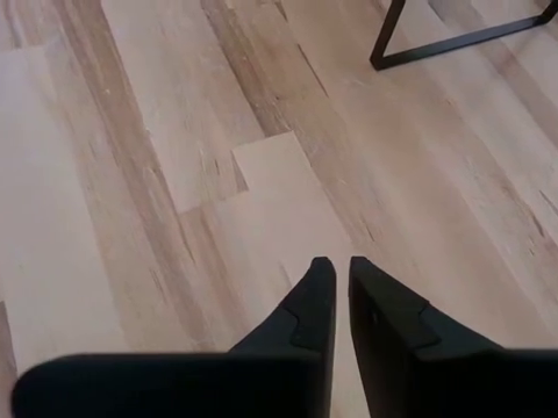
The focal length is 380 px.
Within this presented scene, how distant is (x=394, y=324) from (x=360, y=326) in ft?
0.08

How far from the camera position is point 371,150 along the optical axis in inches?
10.09

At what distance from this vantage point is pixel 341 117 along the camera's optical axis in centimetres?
26.6

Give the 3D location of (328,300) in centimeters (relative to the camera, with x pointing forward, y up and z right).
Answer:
(7.7, -1.9, 1.0)

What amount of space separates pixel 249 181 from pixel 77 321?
117 millimetres

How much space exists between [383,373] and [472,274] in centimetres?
17.7

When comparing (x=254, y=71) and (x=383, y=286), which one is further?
(x=254, y=71)

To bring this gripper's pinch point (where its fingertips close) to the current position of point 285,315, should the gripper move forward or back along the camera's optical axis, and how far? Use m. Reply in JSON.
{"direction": "back", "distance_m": 0.038}

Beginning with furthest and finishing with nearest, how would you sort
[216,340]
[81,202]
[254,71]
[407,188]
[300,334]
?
[254,71] → [407,188] → [81,202] → [216,340] → [300,334]

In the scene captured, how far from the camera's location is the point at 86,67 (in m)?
0.26

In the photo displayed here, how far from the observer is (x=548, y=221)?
0.25m

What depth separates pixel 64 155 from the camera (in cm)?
23.3

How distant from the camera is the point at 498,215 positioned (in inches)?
9.62

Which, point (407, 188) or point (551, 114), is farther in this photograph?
point (551, 114)

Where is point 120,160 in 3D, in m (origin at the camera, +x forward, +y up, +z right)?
(0.235, 0.029, -0.094)

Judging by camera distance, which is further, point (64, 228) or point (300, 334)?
point (64, 228)

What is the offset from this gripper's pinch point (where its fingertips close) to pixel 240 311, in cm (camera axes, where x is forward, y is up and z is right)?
(9.6, -3.6, -3.9)

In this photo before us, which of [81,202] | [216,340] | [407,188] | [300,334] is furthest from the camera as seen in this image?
[407,188]

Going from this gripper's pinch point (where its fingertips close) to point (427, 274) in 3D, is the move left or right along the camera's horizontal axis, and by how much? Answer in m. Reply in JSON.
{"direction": "right", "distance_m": 0.071}

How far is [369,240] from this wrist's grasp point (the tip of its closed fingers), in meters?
0.12

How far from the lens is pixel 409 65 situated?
29.5 cm

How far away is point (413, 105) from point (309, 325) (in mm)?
253

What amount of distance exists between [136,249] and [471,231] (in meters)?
0.20

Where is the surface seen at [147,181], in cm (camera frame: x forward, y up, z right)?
(23.0, 1.6, -7.7)

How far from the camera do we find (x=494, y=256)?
23.1 cm

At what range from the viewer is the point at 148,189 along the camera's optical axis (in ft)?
0.75

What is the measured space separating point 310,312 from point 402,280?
6.49 inches
